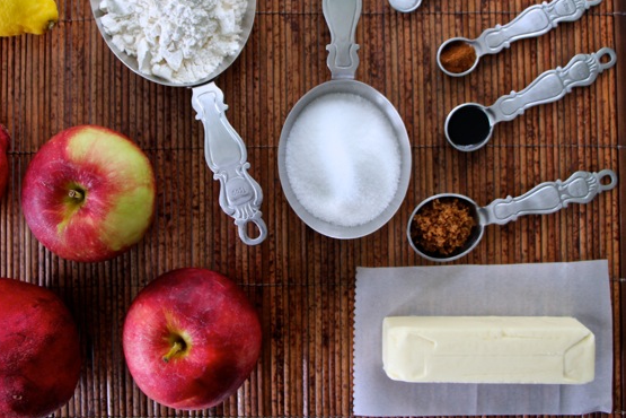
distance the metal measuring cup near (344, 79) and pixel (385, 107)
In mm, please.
The distance is about 28mm.
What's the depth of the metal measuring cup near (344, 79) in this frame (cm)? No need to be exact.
About 48cm.
